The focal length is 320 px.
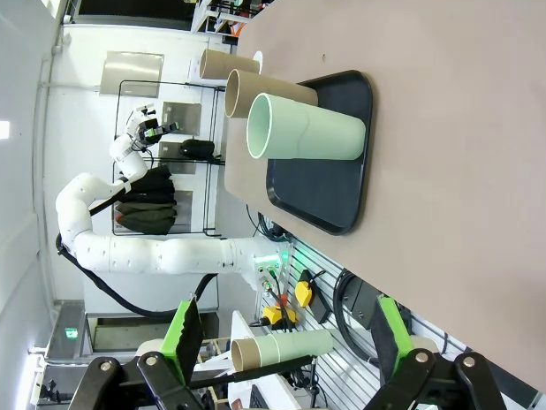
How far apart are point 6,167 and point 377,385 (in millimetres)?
3688

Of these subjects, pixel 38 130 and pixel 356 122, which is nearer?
pixel 356 122

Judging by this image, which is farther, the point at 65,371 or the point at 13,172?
the point at 65,371

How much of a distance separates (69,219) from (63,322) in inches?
187.13

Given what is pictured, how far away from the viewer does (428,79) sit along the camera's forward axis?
1.126 feet

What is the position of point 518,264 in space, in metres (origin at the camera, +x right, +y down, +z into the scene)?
(0.236, 0.055, 0.240)

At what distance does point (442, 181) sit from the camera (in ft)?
1.089

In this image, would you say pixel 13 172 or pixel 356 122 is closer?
pixel 356 122

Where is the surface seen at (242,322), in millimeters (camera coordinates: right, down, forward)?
(-123, 466, 1216)

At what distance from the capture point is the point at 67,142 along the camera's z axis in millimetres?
3625

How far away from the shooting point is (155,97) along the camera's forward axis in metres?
3.922

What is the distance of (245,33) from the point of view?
0.987 m

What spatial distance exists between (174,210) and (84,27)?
2.917 metres

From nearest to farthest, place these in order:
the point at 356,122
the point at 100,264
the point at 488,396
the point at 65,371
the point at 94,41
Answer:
the point at 488,396, the point at 356,122, the point at 100,264, the point at 65,371, the point at 94,41

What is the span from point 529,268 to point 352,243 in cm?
28.3

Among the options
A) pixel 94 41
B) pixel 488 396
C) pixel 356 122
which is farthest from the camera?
pixel 94 41

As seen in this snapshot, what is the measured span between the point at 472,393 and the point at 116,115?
4.482m

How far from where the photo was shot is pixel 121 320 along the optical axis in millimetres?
5273

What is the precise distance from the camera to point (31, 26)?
2374mm

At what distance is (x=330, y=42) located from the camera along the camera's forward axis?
0.535 meters

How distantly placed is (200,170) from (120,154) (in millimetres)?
3259

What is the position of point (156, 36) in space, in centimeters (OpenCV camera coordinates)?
(-158.2, -230.3, 375.3)

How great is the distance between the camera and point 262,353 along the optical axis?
2.216 feet
